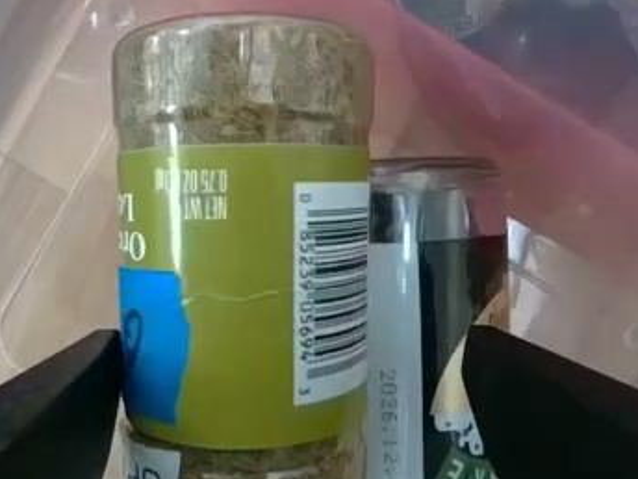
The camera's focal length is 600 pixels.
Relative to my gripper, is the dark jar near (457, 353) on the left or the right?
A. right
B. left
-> A
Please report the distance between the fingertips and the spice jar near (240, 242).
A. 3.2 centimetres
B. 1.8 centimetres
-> A
